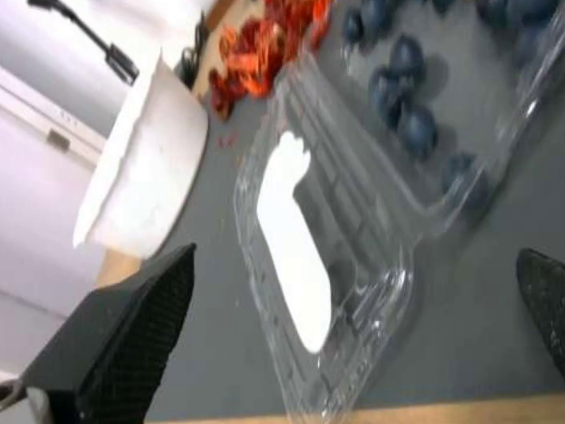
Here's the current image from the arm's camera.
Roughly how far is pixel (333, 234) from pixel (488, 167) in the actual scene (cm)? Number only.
8

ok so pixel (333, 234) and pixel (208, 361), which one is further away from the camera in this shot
pixel (208, 361)

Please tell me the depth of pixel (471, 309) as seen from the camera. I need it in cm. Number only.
15

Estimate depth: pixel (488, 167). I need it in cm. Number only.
17

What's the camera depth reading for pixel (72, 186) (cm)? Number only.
99

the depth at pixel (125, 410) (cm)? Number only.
8

